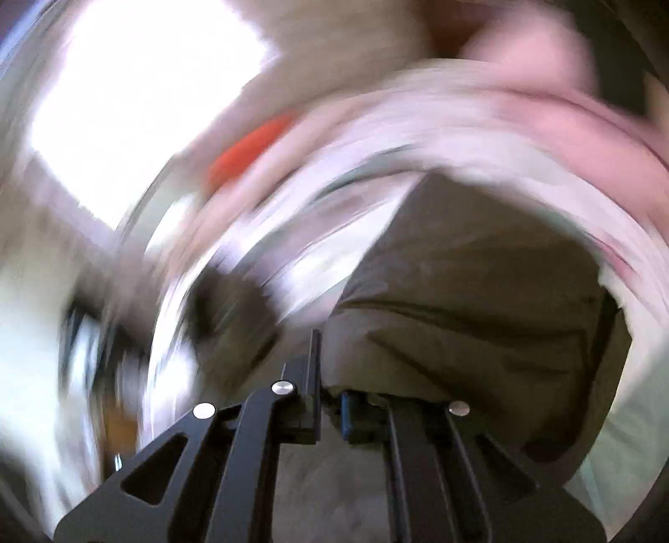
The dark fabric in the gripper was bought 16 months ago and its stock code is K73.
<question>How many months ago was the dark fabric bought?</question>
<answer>It was bought 16 months ago.</answer>
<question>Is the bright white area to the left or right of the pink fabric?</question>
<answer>Left</answer>
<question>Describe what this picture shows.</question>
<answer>A black two-fingered gripper is holding a dark olive-brown piece of fabric, with a motion-blurred room and pale and pink fabrics behind it.</answer>
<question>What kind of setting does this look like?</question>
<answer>A cluttered indoor room</answer>
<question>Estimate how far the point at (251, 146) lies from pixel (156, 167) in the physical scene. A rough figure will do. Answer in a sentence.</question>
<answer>Going straight from pixel (156, 167) to the point at (251, 146) covers 0.7 meters.</answer>
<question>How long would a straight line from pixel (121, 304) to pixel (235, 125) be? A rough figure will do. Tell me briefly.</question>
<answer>From pixel (121, 304) to pixel (235, 125) it is 1.6 meters.</answer>
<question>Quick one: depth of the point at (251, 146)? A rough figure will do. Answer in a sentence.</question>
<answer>The z-distance from the camera to the point at (251, 146) is 1.3 meters.</answer>
